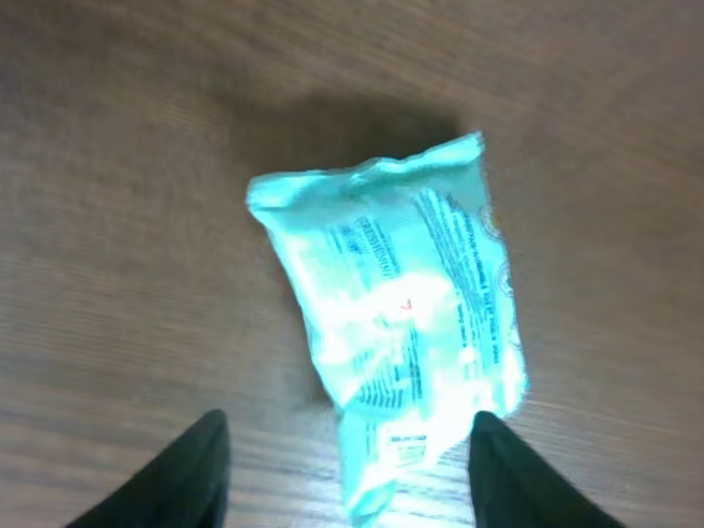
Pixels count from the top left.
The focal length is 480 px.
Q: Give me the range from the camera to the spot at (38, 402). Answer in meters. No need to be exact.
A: That's 0.16 m.
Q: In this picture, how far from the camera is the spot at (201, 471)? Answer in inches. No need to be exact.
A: It's roughly 3 in from the lens.
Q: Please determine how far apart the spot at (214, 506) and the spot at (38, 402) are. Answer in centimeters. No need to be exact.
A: Approximately 11 cm.
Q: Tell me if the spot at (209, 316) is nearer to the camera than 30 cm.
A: Yes.
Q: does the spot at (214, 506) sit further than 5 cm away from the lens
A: Yes.
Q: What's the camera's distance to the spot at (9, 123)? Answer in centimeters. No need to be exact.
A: 14 cm from the camera.
